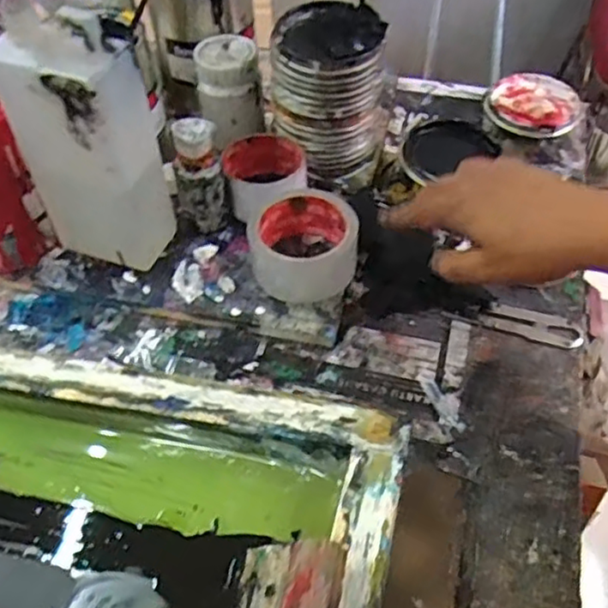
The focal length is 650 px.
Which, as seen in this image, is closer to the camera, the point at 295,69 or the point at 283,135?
the point at 295,69

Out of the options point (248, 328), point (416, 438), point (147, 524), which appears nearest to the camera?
point (147, 524)

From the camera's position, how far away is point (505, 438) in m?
0.50

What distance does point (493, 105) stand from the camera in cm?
74.1

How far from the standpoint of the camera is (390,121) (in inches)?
29.40

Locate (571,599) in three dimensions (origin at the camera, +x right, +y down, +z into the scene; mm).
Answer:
(176, 195, 425)

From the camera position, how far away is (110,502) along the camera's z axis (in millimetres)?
441

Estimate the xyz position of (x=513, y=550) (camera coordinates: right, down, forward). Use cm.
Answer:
(14.5, 17.1, 44.7)

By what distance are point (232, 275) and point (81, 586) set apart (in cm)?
28.3

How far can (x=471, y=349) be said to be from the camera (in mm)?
548

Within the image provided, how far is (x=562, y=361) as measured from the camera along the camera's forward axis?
0.55m

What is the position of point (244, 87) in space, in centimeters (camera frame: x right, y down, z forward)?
(-5.8, -21.3, 64.3)

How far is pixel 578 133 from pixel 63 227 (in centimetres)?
55.6

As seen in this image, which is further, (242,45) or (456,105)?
(456,105)

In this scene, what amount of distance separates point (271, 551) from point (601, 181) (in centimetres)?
186.3

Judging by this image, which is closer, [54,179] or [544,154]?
[54,179]

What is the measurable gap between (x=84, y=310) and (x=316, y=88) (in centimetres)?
28.7

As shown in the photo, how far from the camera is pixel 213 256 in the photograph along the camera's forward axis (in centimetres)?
60.6

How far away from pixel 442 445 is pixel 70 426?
280mm

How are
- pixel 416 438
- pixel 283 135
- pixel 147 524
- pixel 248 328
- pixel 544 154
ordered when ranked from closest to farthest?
pixel 147 524, pixel 416 438, pixel 248 328, pixel 283 135, pixel 544 154

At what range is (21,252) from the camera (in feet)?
1.93

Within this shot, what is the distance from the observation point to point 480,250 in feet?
1.43

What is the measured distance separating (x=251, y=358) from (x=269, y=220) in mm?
123
